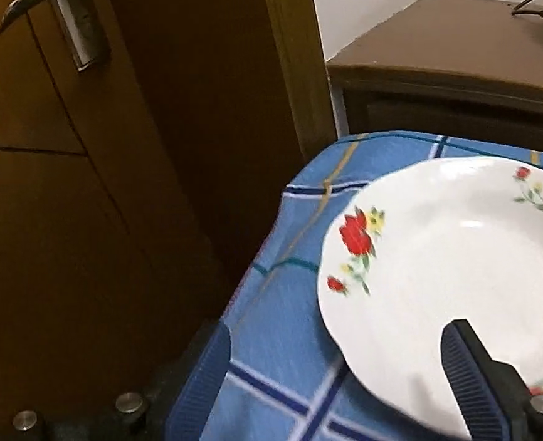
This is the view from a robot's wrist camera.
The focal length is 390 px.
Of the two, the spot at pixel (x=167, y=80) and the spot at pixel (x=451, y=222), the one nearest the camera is the spot at pixel (x=451, y=222).
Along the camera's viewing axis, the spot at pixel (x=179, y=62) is 14.6 in out.
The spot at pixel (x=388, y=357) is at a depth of 6.2 in.
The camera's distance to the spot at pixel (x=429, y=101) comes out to 13.2 in.
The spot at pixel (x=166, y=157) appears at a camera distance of 19.4 in.
